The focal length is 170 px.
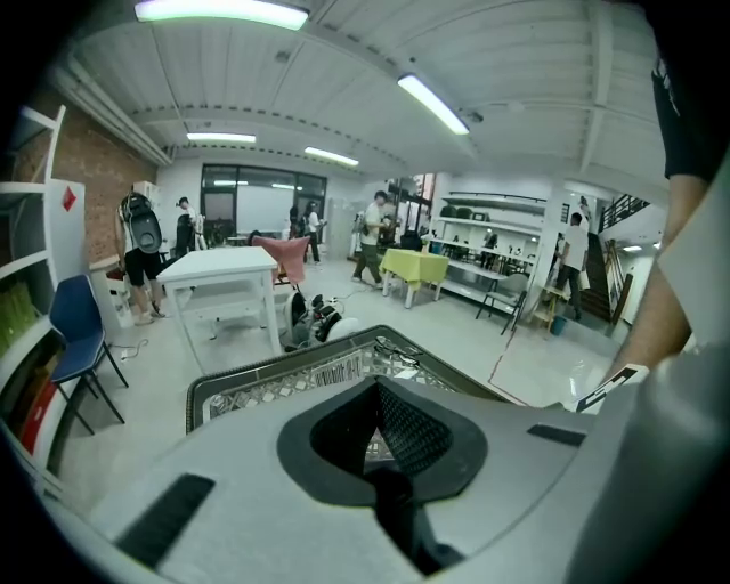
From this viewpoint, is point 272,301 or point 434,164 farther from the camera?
point 434,164

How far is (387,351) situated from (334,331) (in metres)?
0.636

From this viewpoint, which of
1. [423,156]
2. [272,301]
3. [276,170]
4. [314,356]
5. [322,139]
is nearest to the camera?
[314,356]

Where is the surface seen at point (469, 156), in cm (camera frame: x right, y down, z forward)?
(188.4, -260.3, 252.0)

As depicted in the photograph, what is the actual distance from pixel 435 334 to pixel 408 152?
3.685 meters

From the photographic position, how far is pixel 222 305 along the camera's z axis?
751 millimetres

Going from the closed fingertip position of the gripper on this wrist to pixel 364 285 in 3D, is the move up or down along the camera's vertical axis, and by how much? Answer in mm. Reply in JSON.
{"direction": "up", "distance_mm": 174}

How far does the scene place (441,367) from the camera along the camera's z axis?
444mm

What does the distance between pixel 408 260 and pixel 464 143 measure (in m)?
2.290

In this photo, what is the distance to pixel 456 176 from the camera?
6.892 m

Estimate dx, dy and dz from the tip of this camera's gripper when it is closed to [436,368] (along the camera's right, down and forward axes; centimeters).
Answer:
(17.8, 16.5, 33.9)

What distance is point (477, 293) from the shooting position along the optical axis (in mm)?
2837

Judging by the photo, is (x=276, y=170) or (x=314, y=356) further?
(x=276, y=170)

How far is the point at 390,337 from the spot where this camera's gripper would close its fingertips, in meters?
0.481

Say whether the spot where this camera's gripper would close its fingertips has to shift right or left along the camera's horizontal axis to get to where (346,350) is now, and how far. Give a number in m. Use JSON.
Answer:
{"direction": "left", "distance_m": 0.082}

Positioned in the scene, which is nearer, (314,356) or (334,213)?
(314,356)

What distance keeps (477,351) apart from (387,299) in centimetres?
144.9

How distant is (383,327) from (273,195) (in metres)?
5.111

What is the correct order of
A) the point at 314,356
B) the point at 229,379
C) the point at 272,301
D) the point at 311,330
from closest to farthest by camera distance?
1. the point at 229,379
2. the point at 314,356
3. the point at 272,301
4. the point at 311,330

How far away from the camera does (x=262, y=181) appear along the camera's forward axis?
3.651 m

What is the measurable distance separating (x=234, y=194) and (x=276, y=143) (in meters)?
1.694

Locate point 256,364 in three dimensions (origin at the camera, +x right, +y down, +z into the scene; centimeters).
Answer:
(-29.2, 18.4, 37.2)

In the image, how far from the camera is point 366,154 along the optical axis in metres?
3.341

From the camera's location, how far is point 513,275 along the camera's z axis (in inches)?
80.52

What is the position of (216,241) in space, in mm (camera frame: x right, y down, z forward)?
(-4030, -1334, 3494)

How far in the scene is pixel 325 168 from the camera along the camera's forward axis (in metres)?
4.360

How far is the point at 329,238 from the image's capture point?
16.349 feet
